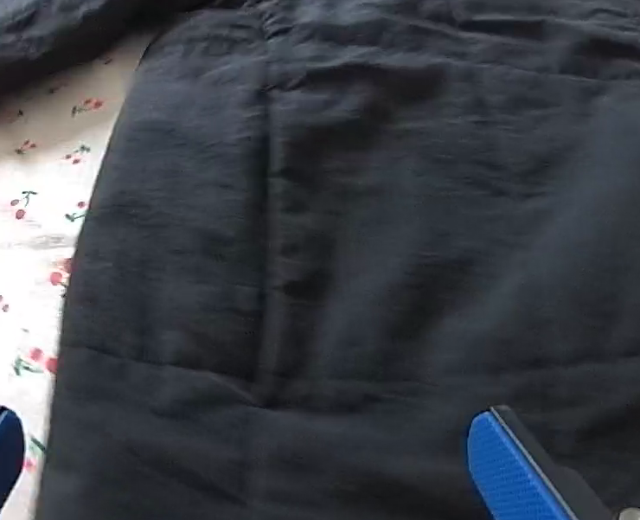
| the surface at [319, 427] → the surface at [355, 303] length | 4.8 centimeters. |
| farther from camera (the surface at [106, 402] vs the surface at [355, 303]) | The surface at [355, 303]. |
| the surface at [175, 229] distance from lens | 19.2 centimeters. |
